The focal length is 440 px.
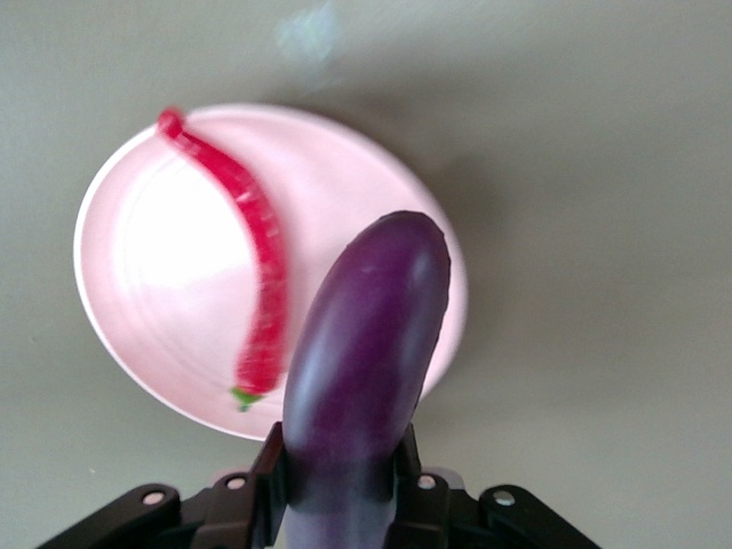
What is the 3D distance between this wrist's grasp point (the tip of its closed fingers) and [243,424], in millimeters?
139

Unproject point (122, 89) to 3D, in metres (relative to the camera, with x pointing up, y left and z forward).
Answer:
(0.091, 0.118, 0.210)

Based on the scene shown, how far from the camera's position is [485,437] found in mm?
305

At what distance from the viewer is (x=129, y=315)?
0.25 m

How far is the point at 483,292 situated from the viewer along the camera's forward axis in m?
0.25

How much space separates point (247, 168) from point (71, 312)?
15.8 cm

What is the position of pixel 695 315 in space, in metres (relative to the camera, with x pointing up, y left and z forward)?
(-0.020, -0.186, 0.251)

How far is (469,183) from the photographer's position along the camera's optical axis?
0.730 ft

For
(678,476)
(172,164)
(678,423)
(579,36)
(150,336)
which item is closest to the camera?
(579,36)

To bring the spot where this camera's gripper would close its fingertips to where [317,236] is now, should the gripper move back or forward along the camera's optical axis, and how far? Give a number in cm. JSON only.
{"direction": "forward", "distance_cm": 6.9}

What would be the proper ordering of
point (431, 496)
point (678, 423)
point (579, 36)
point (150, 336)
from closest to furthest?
point (431, 496) → point (579, 36) → point (150, 336) → point (678, 423)

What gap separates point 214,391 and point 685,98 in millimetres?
295

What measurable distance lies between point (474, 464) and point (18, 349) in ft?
1.05

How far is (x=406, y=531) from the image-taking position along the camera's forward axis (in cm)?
9.0

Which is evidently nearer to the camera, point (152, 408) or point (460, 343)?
point (460, 343)

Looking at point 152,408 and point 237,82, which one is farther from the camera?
point 152,408

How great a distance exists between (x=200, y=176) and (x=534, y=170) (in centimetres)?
16.5

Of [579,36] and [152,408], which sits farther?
[152,408]

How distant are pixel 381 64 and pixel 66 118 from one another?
0.518 feet

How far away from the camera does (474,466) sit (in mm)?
318

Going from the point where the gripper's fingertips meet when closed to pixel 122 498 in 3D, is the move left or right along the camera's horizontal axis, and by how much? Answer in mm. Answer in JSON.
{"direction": "left", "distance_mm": 50}

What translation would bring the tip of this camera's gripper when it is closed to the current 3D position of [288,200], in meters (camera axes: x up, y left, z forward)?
(0.102, 0.030, 0.060)

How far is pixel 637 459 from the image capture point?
1.006ft

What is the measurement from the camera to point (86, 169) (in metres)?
0.23

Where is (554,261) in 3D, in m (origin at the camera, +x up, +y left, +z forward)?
(0.010, -0.100, 0.240)

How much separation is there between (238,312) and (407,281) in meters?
0.17

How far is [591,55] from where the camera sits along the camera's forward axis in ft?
0.63
